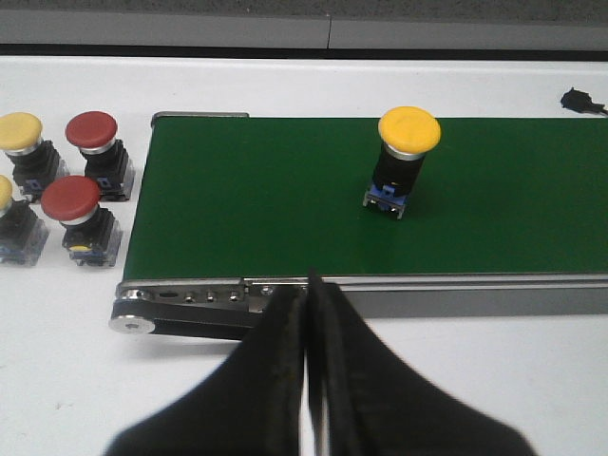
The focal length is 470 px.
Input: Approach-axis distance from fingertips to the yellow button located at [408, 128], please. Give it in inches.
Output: 7 in.
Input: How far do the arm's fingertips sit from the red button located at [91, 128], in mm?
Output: 319 mm.
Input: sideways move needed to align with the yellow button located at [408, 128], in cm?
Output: 7 cm right.
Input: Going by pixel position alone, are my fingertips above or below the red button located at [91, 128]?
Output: Below.
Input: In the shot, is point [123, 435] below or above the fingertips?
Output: Below.
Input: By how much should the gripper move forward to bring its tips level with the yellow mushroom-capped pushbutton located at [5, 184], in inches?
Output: 9 in.
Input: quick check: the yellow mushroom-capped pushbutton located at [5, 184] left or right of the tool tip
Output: Left.
